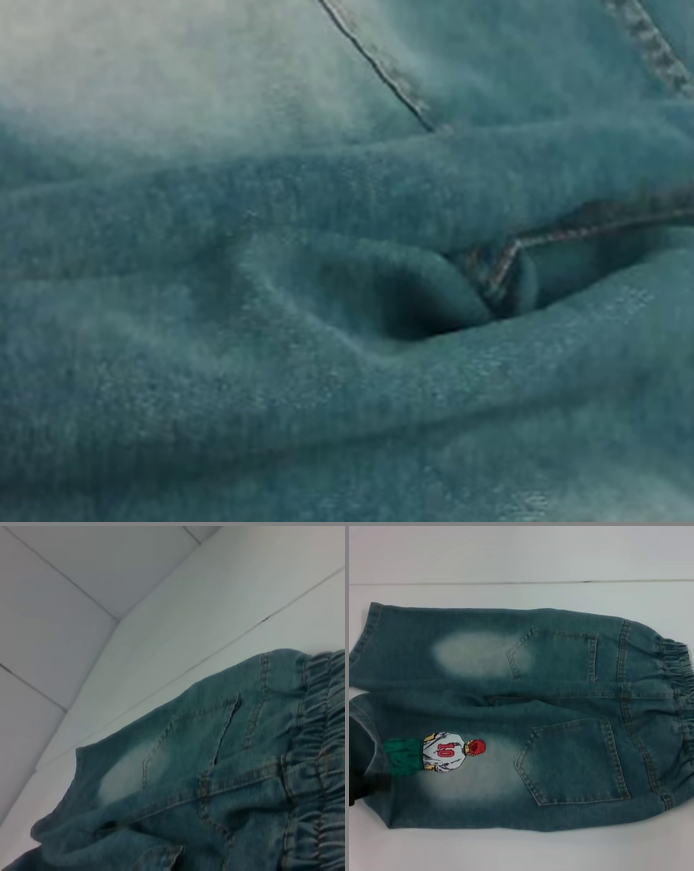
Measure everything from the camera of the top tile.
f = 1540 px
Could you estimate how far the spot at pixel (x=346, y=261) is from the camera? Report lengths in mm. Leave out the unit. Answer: 292
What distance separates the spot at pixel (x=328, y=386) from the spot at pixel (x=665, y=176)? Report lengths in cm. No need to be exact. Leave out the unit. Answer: 13
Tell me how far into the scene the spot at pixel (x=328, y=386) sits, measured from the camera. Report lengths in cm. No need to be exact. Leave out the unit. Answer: 26
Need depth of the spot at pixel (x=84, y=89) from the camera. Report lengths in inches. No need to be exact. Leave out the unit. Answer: 13
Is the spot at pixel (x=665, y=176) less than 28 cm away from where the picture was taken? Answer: No
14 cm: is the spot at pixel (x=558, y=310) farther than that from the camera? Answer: Yes
